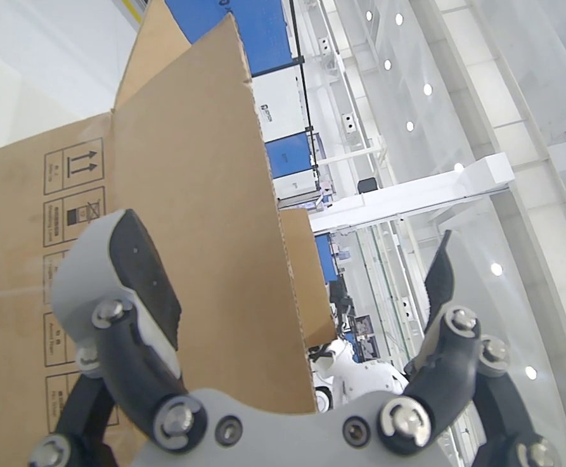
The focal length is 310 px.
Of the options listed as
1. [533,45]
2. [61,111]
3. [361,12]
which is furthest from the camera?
[361,12]

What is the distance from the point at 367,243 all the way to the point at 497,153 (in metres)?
3.900

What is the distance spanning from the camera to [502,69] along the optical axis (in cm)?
566.9

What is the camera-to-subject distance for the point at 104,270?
83 mm

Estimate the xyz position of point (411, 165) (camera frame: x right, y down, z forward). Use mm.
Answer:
(3364, -1776, 7762)

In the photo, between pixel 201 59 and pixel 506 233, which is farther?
pixel 506 233

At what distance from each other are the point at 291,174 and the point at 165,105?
5.346 meters

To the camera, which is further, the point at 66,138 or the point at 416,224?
the point at 416,224

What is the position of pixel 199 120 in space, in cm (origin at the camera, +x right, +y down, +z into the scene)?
(-4.9, -6.7, 17.5)

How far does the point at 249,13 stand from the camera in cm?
236.2

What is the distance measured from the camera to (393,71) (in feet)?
25.822

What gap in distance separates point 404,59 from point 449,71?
4.119 feet

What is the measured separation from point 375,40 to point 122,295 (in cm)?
991.4

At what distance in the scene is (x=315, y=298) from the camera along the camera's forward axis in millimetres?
512

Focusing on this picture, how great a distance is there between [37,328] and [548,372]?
855.6 centimetres

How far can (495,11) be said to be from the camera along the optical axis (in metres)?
5.554

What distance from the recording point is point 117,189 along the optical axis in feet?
0.653

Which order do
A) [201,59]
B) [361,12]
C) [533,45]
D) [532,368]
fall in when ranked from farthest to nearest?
[361,12] → [532,368] → [533,45] → [201,59]

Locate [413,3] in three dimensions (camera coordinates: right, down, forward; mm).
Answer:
(3039, -5386, 6538)

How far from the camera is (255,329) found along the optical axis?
0.149m

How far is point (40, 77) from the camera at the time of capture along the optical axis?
115.9cm

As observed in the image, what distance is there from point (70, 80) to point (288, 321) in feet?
5.551

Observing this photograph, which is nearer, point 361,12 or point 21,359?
point 21,359
